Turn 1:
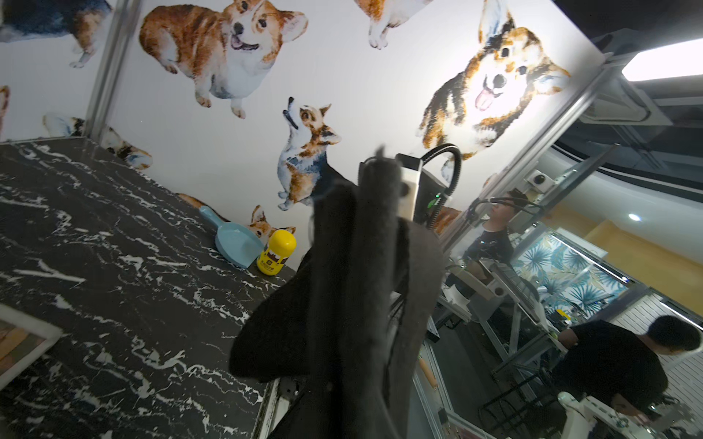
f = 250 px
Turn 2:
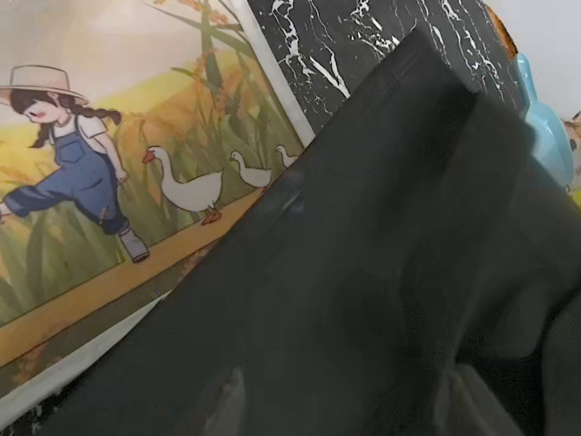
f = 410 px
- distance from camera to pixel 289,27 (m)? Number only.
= 0.400
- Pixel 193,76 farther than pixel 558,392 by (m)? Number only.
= 0.092
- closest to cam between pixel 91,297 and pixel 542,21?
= pixel 91,297
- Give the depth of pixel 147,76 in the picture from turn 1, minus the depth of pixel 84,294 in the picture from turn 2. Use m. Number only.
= 0.378
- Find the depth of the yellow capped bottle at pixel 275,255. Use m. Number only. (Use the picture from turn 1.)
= 0.672
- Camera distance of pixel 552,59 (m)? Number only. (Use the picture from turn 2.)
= 0.581
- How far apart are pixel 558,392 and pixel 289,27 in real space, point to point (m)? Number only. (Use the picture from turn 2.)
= 0.357
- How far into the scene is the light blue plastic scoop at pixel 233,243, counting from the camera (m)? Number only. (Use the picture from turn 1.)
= 0.705
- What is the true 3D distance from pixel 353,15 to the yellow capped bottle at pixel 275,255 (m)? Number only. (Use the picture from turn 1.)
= 0.599
